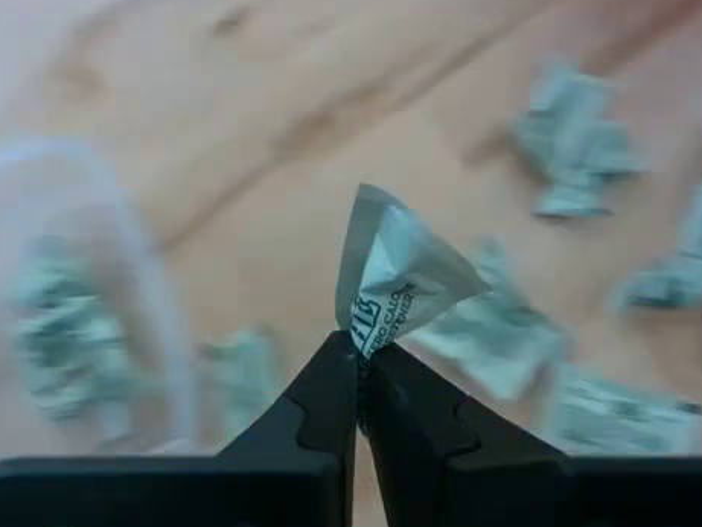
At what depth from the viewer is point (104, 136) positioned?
226mm

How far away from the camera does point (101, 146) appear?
225 mm

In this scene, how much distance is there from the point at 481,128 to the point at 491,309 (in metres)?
0.08

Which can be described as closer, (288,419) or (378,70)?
(288,419)

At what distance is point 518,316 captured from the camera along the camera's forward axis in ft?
0.67

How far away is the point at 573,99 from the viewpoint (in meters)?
0.22

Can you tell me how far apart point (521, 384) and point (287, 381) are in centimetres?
9.8

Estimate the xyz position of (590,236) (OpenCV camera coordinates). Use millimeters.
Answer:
(101, -11, 217)

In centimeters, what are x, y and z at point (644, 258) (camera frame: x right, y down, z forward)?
(12.3, -0.2, 21.5)

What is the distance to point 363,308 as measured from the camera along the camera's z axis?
0.10m

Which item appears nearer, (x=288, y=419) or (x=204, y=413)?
(x=288, y=419)

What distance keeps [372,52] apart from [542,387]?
0.542 ft

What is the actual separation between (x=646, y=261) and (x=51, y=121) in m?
0.28

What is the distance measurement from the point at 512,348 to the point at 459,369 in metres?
0.02

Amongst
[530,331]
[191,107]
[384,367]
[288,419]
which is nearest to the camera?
[288,419]

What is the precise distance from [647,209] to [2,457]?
0.997 feet

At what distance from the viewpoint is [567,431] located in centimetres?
20.5

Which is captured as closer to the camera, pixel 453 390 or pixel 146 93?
pixel 453 390

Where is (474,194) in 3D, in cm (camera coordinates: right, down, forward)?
(5.3, -3.0, 22.0)

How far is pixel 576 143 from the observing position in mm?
217

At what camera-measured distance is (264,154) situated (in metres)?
0.22

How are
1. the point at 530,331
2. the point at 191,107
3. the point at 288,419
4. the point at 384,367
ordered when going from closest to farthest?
the point at 288,419, the point at 384,367, the point at 530,331, the point at 191,107

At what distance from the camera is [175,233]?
0.22 meters
